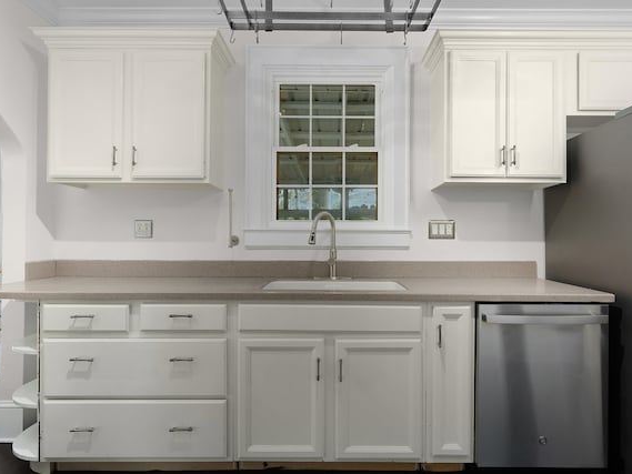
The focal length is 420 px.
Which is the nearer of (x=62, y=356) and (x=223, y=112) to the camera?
(x=62, y=356)

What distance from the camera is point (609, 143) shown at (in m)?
2.05

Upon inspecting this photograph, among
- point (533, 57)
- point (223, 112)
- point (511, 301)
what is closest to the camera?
point (511, 301)

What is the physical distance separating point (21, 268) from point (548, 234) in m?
3.22

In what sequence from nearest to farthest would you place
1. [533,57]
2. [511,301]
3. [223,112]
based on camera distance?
[511,301] < [533,57] < [223,112]

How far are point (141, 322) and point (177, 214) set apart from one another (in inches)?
36.2

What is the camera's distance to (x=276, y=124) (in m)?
2.77

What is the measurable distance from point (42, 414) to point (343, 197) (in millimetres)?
2023

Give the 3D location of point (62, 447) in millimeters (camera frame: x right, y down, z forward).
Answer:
(-1229, 1025, 2072)

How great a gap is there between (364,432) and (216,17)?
2.63 meters

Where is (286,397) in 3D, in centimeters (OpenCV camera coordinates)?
(-15, 78, 205)

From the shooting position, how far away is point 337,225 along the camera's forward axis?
9.00 ft

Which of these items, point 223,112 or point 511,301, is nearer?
point 511,301

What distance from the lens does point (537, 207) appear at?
107 inches

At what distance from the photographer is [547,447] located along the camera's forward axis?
1.99 meters

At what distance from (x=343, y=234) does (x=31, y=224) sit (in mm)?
1901

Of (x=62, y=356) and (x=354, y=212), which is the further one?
(x=354, y=212)

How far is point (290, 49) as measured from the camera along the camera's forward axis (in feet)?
8.96

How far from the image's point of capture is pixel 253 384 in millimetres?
2057

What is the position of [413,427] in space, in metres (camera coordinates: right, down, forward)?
(0.48, 0.94, 2.06)

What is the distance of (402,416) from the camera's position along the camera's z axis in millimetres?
2052

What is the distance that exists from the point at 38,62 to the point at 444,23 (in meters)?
2.56

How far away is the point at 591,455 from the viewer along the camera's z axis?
1.98 metres
